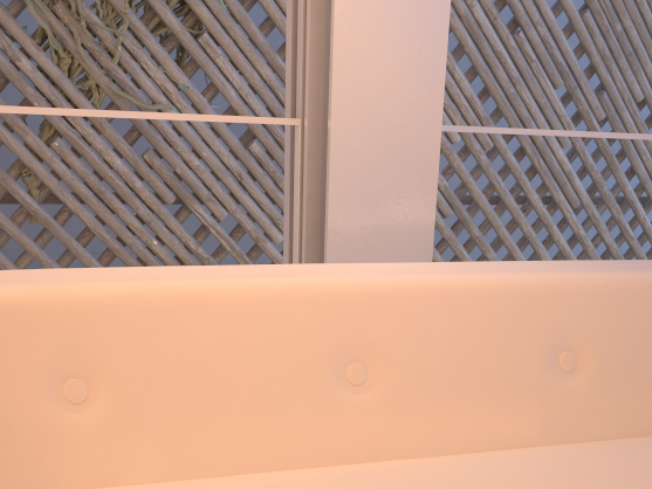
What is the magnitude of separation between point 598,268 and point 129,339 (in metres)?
0.49

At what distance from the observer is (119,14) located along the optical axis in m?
2.72

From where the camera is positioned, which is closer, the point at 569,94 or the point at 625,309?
the point at 625,309

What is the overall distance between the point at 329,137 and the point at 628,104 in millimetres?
2533

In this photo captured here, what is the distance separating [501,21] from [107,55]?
1.23 metres

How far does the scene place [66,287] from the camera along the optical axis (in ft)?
2.58

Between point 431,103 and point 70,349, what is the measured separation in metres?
0.66

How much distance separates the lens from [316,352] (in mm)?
842

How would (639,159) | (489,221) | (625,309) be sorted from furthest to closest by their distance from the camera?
(639,159)
(489,221)
(625,309)

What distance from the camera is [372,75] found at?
1.26m

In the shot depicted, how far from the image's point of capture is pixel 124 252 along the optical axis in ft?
9.03

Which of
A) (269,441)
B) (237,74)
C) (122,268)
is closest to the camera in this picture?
(269,441)

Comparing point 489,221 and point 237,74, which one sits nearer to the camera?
point 237,74

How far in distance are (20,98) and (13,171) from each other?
141 cm

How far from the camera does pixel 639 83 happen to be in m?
3.57

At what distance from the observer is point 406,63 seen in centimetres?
127

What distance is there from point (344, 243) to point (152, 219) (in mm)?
1596

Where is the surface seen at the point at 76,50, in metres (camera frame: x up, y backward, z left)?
(0.45, -2.66, 0.62)

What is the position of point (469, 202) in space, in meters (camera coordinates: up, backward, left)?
(0.12, -3.41, -0.48)

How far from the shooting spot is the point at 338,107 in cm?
125

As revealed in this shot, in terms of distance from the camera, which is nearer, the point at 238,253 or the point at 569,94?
the point at 238,253

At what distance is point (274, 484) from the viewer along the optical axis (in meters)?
0.74

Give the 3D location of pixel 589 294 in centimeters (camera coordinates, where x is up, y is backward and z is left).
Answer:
(-5, -96, -25)
